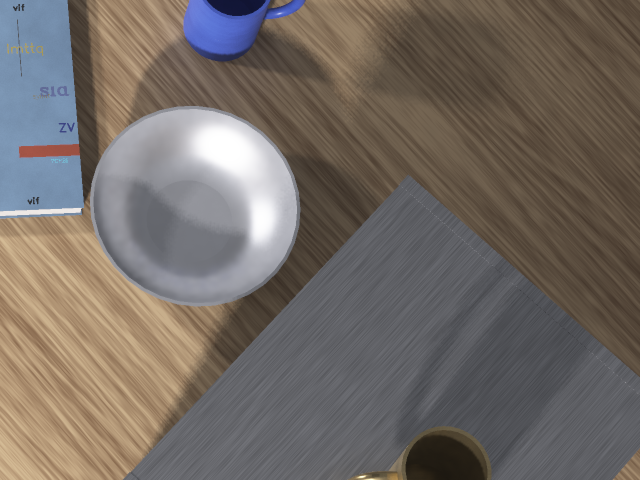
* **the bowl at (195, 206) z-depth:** 2.66m.
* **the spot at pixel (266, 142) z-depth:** 2.64m.
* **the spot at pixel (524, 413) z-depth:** 2.36m.
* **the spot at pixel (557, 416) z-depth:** 2.37m.
